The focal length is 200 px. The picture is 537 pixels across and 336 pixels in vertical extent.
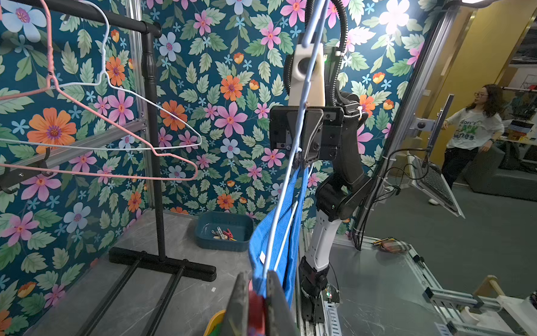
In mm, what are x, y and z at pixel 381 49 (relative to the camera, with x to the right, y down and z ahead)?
(394, -391, 724)

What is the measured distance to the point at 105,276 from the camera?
0.662m

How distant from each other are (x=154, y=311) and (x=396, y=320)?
798 mm

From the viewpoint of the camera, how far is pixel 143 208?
984 mm

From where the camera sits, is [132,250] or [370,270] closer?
[132,250]

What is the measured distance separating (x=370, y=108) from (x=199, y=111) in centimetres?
70.3

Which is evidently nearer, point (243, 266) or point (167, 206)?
point (243, 266)

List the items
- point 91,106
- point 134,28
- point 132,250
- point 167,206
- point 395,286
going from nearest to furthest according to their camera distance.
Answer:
point 134,28 → point 91,106 → point 132,250 → point 395,286 → point 167,206

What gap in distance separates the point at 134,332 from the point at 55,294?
29.3 centimetres

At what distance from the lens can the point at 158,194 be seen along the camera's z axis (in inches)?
23.72

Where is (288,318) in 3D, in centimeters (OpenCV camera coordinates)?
(0.6, 4.6, 6.6)

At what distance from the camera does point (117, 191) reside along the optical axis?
0.789m

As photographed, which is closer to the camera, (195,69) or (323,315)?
(323,315)

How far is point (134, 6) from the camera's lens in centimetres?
69.7

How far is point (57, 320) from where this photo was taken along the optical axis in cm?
53.6

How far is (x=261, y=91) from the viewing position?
0.807m

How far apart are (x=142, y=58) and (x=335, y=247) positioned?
1001mm

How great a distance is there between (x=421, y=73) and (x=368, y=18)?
25.9 cm

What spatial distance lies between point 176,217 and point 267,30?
0.867 metres

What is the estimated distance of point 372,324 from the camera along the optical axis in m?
0.685

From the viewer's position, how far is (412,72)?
745mm

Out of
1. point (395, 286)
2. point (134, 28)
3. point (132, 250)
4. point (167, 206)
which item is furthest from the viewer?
point (167, 206)

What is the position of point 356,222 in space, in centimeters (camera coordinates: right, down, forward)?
(43.1, 25.0, 100.4)
